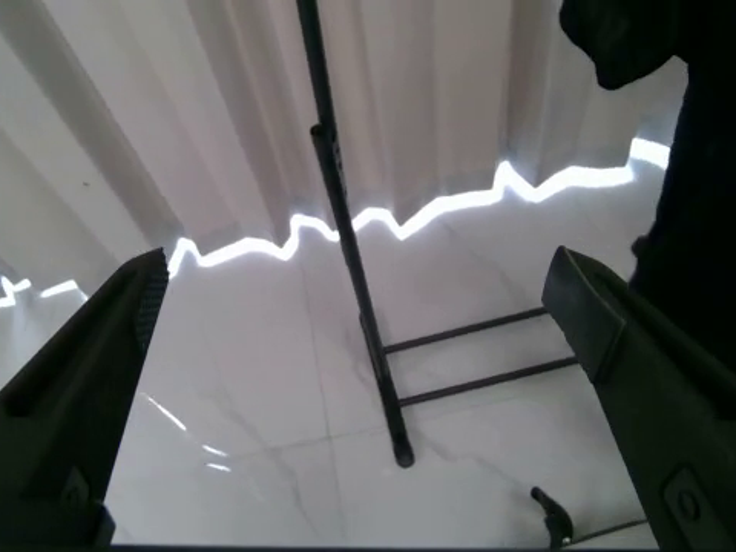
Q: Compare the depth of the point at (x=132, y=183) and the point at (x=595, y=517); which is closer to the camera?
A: the point at (x=595, y=517)
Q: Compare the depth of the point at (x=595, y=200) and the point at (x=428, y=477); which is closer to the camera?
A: the point at (x=428, y=477)
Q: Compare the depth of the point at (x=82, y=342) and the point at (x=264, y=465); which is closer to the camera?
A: the point at (x=82, y=342)
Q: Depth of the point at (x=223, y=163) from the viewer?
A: about 44.1 inches
